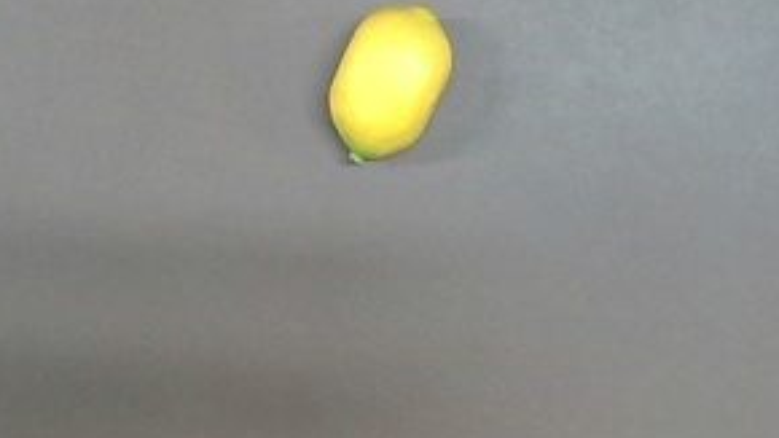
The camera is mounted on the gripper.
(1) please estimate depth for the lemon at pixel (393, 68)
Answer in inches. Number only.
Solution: 21
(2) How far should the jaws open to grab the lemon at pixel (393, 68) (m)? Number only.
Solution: 0.06
